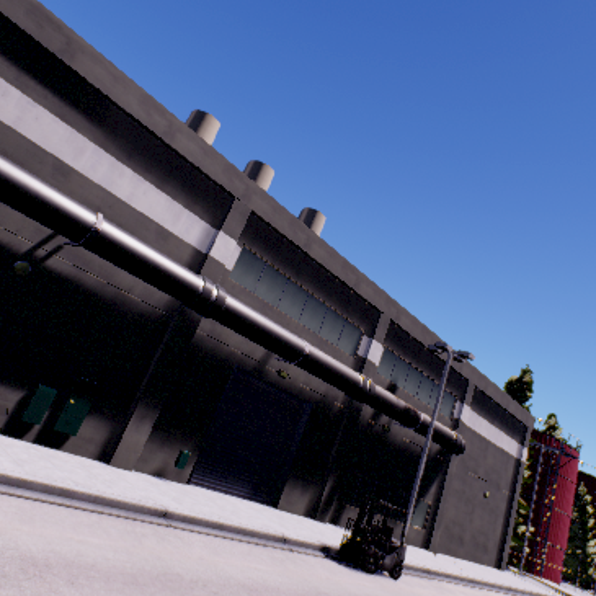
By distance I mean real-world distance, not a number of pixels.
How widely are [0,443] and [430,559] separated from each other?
2254 cm

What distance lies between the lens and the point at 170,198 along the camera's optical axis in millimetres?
18036

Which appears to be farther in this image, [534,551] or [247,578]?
[534,551]

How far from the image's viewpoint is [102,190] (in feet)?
53.4

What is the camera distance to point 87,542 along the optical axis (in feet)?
35.3

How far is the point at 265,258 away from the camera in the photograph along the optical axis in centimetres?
2151

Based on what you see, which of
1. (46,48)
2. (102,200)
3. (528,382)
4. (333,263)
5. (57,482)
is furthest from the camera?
(528,382)

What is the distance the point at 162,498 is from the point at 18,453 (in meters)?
4.13

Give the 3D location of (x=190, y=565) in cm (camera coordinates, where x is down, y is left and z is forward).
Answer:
(546, 225, 1207)

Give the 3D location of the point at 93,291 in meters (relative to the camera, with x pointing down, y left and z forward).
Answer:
(-0.32, 6.38, 16.60)

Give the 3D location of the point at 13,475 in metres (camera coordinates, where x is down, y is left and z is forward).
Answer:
(3.64, 6.02, 11.92)

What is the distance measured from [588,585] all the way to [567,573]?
5.91m

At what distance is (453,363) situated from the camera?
32960 mm

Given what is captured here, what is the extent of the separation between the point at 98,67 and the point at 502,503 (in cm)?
3888

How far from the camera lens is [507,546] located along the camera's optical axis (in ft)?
133

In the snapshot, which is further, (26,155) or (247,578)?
(26,155)

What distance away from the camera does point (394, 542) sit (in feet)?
68.2

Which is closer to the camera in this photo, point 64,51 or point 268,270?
point 64,51

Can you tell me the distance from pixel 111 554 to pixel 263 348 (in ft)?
38.8

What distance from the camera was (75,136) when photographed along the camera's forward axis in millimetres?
15450

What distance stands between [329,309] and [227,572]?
44.8 feet

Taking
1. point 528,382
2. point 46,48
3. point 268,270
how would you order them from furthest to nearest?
point 528,382
point 268,270
point 46,48

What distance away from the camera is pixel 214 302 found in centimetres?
1805
